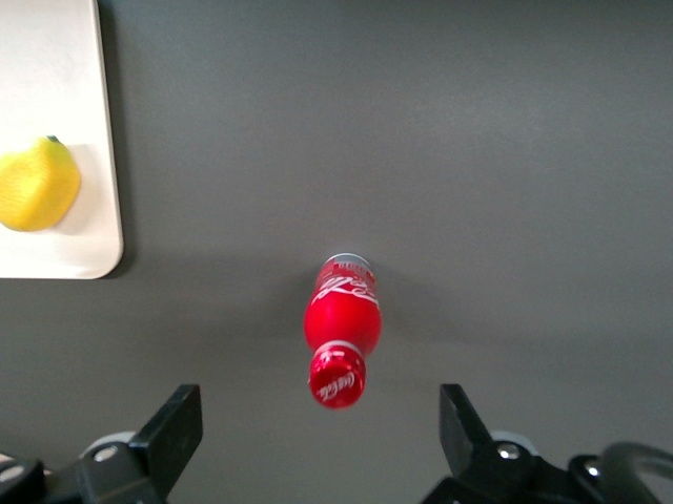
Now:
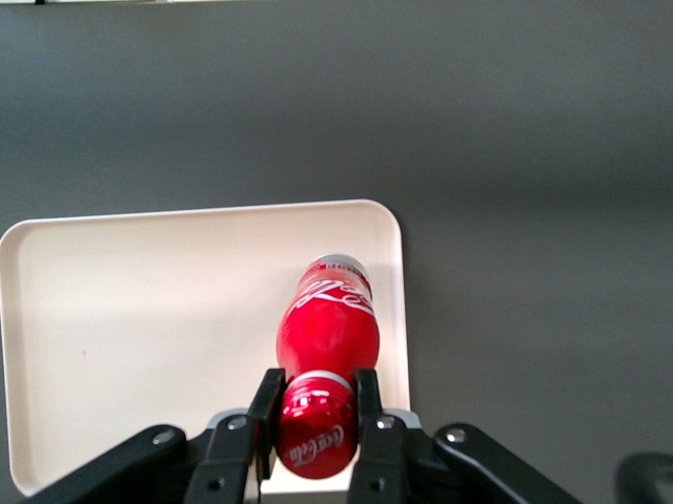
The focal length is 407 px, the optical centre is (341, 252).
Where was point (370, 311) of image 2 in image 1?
moved
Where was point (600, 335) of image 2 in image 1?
[322, 135]
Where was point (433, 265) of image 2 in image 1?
[141, 45]
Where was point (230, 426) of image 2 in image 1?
on the gripper
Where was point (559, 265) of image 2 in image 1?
[279, 51]
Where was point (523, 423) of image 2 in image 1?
[238, 226]
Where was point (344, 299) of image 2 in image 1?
moved
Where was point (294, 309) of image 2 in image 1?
moved
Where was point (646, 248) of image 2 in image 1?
[377, 36]
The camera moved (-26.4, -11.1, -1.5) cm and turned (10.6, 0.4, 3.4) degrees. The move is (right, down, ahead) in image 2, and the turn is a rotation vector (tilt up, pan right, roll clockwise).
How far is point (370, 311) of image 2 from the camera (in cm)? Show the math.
In image 1: it moved, so can't triangulate
Depth by eye: about 18.6 cm
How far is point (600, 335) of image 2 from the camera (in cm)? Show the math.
In image 1: (322, 135)
Lens distortion: small
Corrected for the turn = (322, 135) rotated by (-10.6, -0.4, -3.4) degrees = (315, 215)
Shift in x = 315 - 600 = -285 px
Pixels from centre = 315 - 341 = -26 px
Depth = (focal length * move right - pixels from centre * move ahead) / shift = (407 * (-26.4) - (-26) * (-1.5)) / (-285) = (-10744.8 - 39) / (-285) = -10783.8 / (-285) = 37.8 cm
